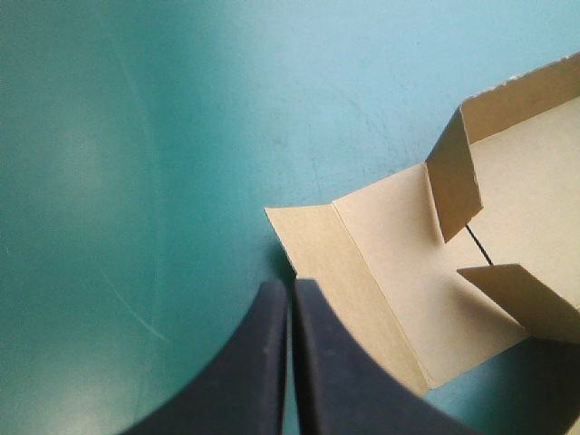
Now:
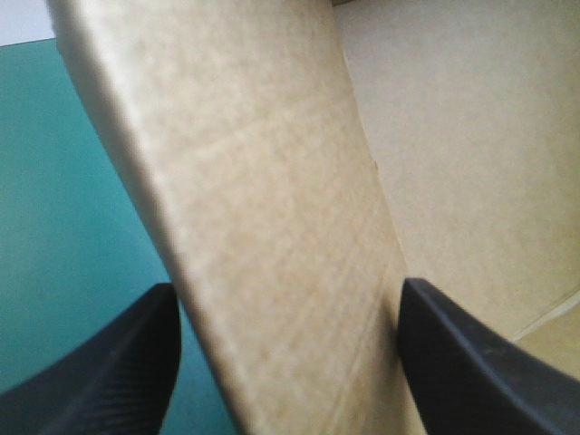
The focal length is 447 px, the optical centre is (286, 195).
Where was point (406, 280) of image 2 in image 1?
on the gripper
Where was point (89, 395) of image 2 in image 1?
on the gripper
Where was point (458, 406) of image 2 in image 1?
on the gripper
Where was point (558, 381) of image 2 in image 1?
on the gripper
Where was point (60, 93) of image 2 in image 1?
out of view
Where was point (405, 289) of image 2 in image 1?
on the gripper
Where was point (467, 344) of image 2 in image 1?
on the gripper
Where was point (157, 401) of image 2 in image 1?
on the gripper
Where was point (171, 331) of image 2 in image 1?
on the gripper
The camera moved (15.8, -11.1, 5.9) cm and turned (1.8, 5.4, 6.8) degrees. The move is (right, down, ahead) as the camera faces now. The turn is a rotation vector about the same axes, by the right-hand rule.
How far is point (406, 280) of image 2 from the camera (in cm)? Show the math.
Match in image 1: it moves with the camera, so can't triangulate
Estimated depth ≈ 11.4 cm
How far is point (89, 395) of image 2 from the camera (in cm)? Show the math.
Match in image 1: it moves with the camera, so can't triangulate
Estimated depth ≈ 6.9 cm
